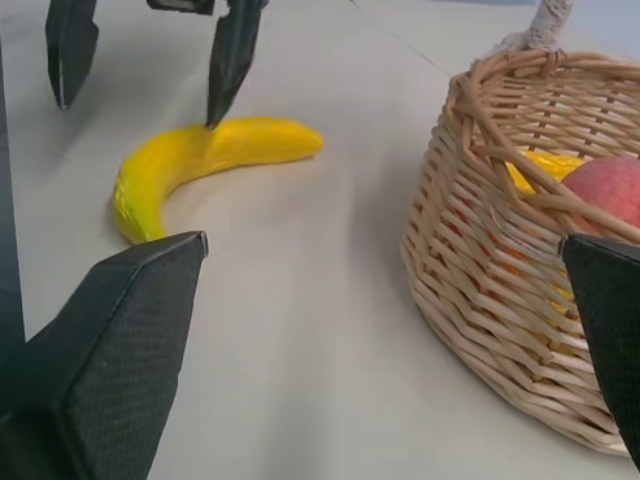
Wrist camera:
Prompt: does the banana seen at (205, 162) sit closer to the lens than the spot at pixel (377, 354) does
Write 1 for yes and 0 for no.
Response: 0

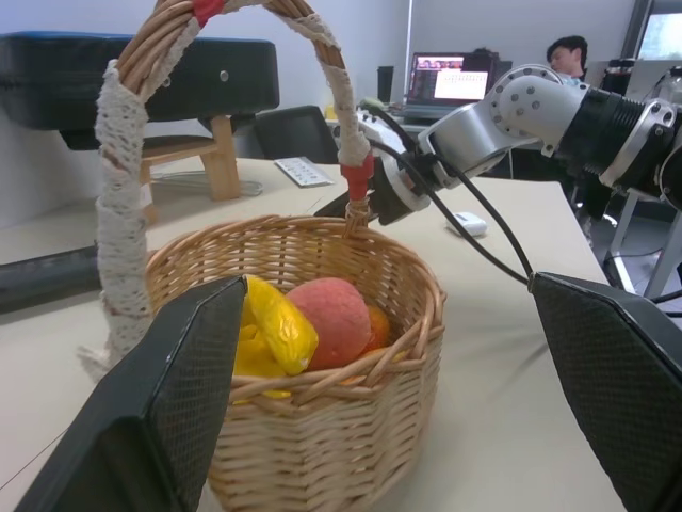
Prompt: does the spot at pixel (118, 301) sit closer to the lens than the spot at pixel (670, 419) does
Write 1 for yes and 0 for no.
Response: 0

